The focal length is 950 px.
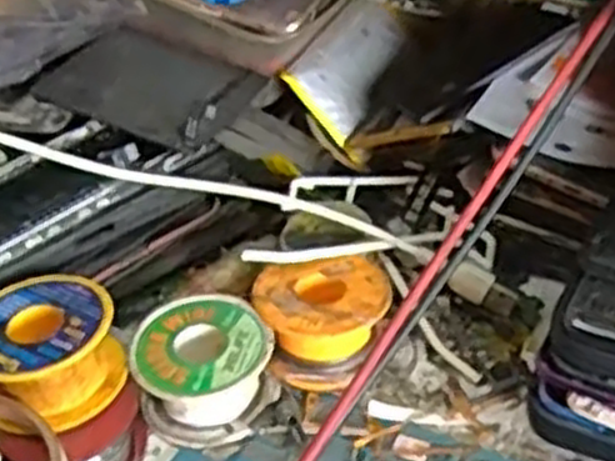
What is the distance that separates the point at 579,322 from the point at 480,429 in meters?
0.072

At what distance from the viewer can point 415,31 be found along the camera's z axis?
49.3cm

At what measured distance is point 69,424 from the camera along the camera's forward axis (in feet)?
1.103

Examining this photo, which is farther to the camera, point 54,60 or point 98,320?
point 54,60

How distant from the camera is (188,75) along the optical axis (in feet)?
1.398

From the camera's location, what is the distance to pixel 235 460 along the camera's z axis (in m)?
0.346

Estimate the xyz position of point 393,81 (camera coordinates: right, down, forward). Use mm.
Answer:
(42, -74, 471)

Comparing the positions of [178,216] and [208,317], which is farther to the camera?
[178,216]

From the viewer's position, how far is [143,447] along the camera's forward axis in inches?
13.94

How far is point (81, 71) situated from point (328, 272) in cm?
15.2

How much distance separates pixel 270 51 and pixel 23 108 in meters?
0.113

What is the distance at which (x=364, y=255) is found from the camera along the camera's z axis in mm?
389

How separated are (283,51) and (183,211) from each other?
0.087 meters

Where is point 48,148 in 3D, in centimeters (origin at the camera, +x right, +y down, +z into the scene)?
(-10.7, -3.4, 39.0)

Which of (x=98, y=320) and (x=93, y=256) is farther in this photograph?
(x=93, y=256)

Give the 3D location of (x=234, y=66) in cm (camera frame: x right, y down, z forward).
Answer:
(-3.3, -7.5, 43.3)

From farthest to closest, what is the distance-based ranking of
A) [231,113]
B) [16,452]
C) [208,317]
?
1. [231,113]
2. [208,317]
3. [16,452]

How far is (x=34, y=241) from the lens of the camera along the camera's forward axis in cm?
36.6

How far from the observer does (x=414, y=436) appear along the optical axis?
1.149 ft

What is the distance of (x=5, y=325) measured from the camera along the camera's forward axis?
338 mm

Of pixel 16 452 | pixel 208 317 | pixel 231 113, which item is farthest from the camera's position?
pixel 231 113

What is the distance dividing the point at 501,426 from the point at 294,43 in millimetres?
196

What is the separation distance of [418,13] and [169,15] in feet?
0.454
